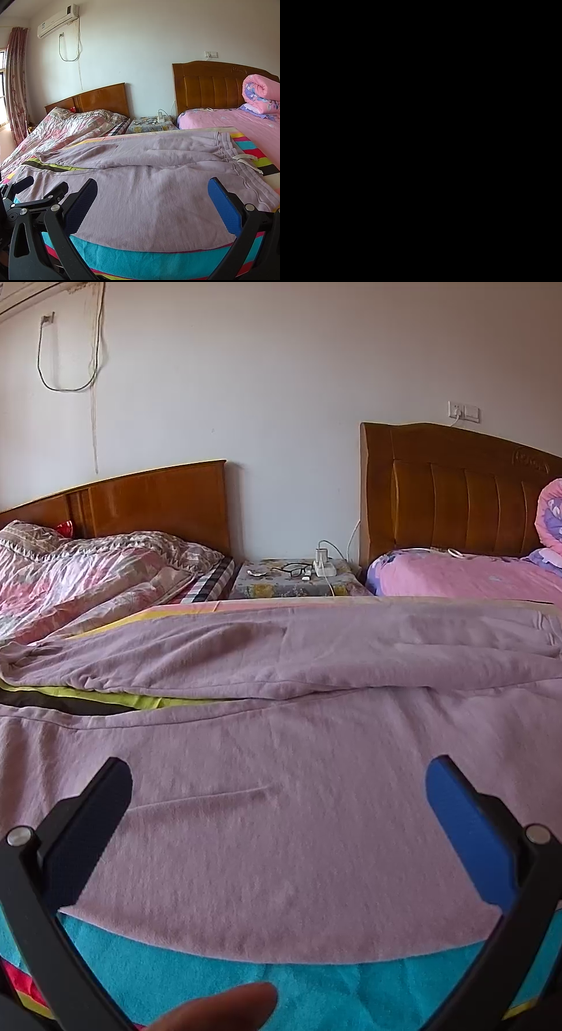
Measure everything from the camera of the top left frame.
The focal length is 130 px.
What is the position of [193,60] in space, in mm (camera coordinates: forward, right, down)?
(1371, 658, -1019)

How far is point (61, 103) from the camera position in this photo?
1.817 metres

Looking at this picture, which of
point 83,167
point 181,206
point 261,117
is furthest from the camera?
point 261,117

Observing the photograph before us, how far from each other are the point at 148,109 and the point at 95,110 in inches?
27.83

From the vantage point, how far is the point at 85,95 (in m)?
1.740

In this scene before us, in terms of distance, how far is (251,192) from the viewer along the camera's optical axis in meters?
0.205

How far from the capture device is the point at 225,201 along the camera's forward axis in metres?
0.071

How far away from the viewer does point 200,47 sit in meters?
1.279

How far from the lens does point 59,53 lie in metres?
1.519

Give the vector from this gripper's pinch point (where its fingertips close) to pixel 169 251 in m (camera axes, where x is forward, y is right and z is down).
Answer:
(0.034, 0.030, 0.150)

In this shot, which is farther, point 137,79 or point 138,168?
point 137,79

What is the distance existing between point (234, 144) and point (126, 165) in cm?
40.4

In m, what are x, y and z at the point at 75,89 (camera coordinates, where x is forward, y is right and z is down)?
(1.754, -0.999, -0.765)

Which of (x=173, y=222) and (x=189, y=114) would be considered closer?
(x=173, y=222)

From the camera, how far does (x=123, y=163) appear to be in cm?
41.5

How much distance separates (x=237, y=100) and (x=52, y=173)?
1.889 m

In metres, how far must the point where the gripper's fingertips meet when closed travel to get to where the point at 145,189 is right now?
0.207

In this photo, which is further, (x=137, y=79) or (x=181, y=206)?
(x=137, y=79)

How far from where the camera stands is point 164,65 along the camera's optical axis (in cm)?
146.7

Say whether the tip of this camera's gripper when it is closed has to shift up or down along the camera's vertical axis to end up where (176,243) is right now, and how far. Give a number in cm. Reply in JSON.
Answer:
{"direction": "down", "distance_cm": 14.2}

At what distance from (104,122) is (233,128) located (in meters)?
1.346

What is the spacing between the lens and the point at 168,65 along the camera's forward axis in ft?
4.778

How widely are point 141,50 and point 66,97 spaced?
1.334 meters

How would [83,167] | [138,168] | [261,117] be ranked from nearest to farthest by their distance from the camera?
[138,168] → [83,167] → [261,117]

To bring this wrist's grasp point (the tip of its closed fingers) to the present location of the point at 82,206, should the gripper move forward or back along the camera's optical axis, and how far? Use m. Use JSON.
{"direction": "back", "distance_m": 0.046}

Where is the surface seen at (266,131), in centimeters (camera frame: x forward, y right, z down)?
(65.2, 94.1, -7.0)

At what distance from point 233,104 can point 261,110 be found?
45.1cm
